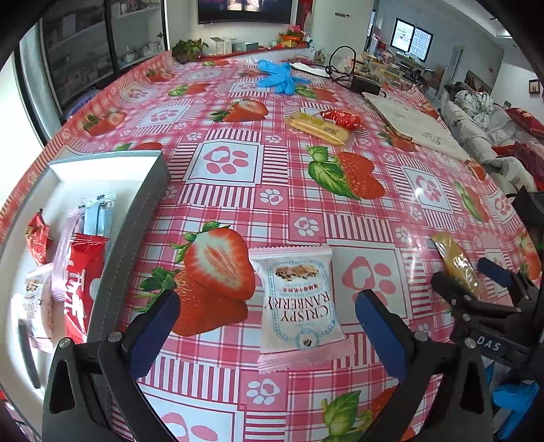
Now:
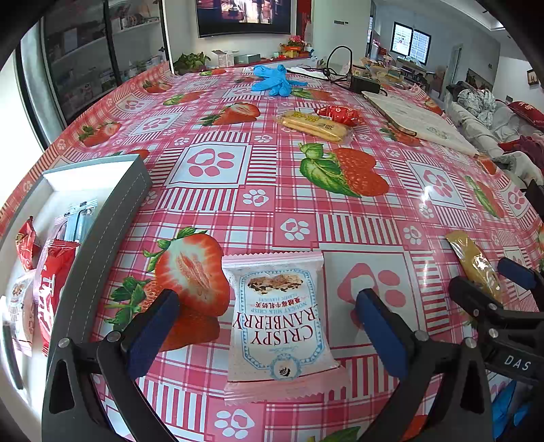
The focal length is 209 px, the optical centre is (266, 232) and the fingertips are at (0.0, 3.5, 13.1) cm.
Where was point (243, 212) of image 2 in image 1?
[261, 209]
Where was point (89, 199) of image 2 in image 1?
[106, 192]
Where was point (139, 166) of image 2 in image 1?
[161, 162]
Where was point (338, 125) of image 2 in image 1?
[341, 129]
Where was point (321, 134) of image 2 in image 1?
[326, 137]
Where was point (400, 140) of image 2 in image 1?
[396, 144]
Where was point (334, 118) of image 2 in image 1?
[338, 122]
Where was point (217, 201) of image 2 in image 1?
[236, 198]
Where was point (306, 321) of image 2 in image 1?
[323, 302]
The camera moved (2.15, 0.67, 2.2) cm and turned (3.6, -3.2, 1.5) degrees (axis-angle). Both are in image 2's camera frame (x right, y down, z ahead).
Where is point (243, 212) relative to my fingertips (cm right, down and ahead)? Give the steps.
In image 1: (261, 209)
Lens distortion: small
Corrected for the turn = (261, 209) rotated by (-3.6, 3.2, -1.5) degrees = (272, 222)
Shift in x = 272 - 243 = 29 px
Pixels from centre = 272 - 266 = 6 px
Depth = (focal length · move right - pixels from centre · move ahead) / shift = (209 · 2.15 - 6 · 2.2) / 29 = (449.35 - 13.2) / 29 = 436.15 / 29 = 15.0 cm
Right of the camera = (x - centre x) · depth / focal length = (243 - 266) · 15.0 / 209 = -1.7 cm
Down from the camera = (y - centre y) · depth / focal length = (212 - 232) · 15.0 / 209 = -1.4 cm
From the fingertips = (right, down, depth) - fingertips = (-1.7, -1.4, 15.0) - (0.0, 3.5, 13.1) = (-1.7, -4.9, 1.9) cm
Between the fingers? no
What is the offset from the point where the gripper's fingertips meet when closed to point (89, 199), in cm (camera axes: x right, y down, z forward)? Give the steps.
In image 1: (106, 192)
Lens distortion: too large to triangulate
Estimated depth ≈ 15.5 cm
Right of the camera ≈ -18.2 cm
Down from the camera ≈ -3.4 cm
From the fingertips = (right, down, depth) - fingertips = (-18.2, -3.4, 15.5) - (0.0, 3.5, 13.1) = (-18.2, -6.9, 2.4) cm
Between the fingers? no
